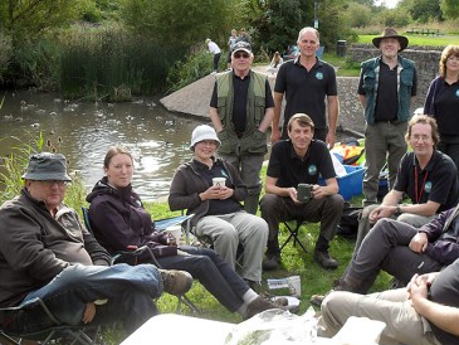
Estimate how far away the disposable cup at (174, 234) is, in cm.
448.4
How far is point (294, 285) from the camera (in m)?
4.559
